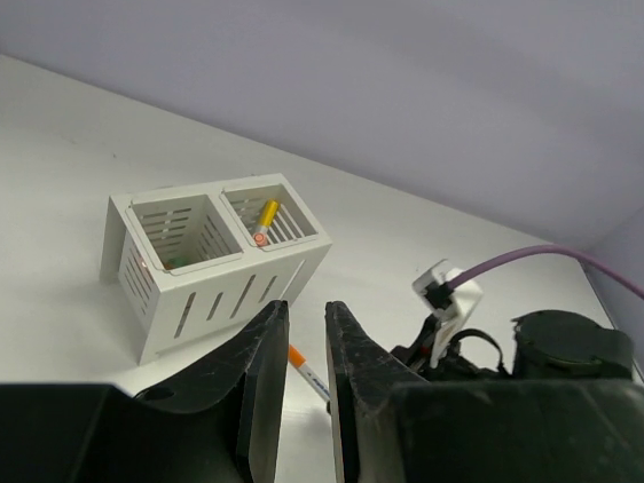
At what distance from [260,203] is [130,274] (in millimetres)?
155

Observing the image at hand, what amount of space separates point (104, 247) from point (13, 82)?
1.109ft

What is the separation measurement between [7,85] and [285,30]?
37.8cm

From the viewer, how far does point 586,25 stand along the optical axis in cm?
66.0

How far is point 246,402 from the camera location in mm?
75

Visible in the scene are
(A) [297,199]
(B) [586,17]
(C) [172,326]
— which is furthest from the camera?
(B) [586,17]

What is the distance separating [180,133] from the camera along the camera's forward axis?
680mm

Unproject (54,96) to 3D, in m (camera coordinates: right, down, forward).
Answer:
(-0.367, -0.198, 0.617)

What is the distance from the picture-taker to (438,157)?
820 millimetres

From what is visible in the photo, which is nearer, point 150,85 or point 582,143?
point 150,85

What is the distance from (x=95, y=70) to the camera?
0.66 meters

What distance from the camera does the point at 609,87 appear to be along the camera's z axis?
2.411 ft

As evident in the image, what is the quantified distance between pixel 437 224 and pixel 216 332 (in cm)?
48.2

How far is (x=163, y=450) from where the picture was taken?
0.05 m

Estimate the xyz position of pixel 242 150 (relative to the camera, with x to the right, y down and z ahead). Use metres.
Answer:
(-0.127, -0.144, 0.718)

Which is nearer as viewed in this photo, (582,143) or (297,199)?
(297,199)

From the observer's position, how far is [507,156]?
828 mm

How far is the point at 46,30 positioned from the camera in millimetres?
619

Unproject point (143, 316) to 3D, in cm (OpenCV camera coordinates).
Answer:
(-16.2, 6.8, 40.3)

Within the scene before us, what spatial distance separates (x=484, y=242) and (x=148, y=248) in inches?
26.15

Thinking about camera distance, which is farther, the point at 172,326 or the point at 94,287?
the point at 94,287

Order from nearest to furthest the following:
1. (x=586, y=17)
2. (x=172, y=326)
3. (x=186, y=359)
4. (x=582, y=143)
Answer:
(x=172, y=326) < (x=186, y=359) < (x=586, y=17) < (x=582, y=143)

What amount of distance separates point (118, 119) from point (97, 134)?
0.159 ft
